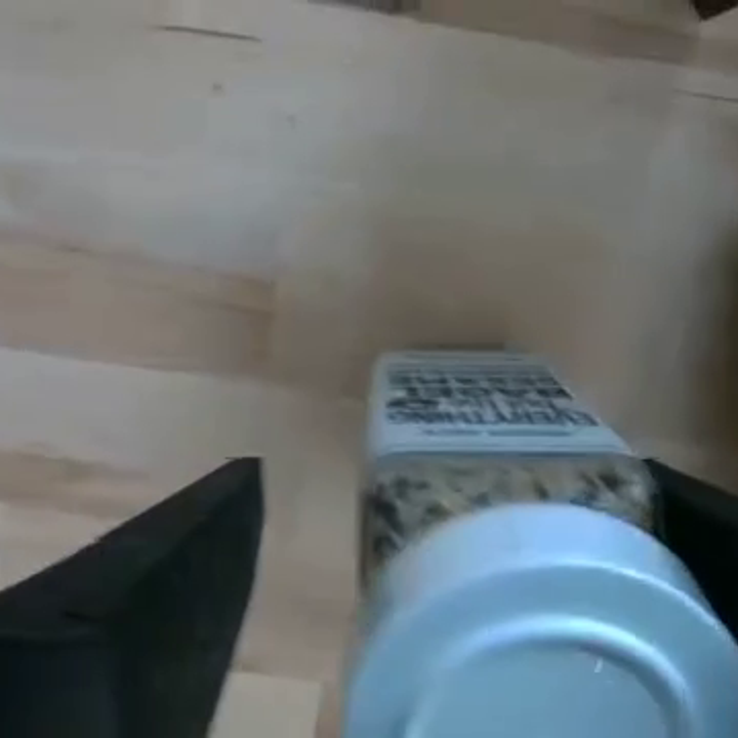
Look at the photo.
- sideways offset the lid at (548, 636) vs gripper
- Right by 0.5cm
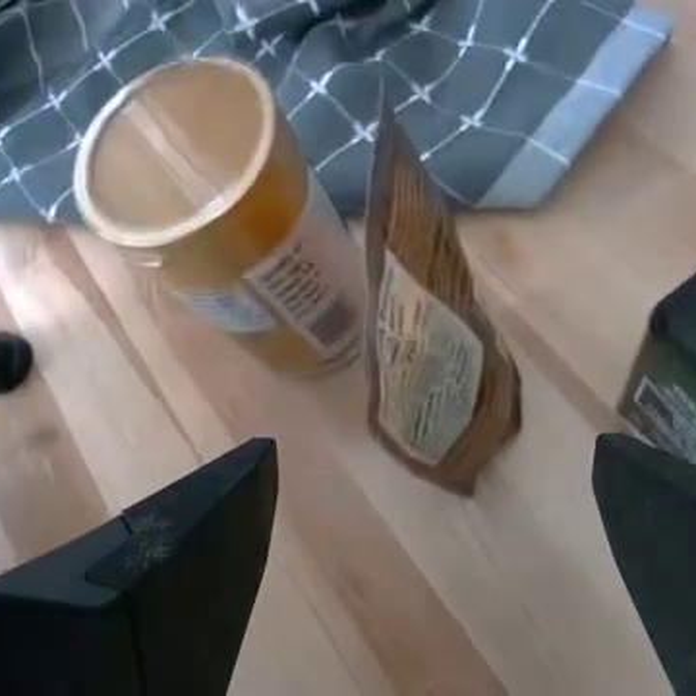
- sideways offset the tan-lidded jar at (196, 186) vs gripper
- Left by 5.7cm
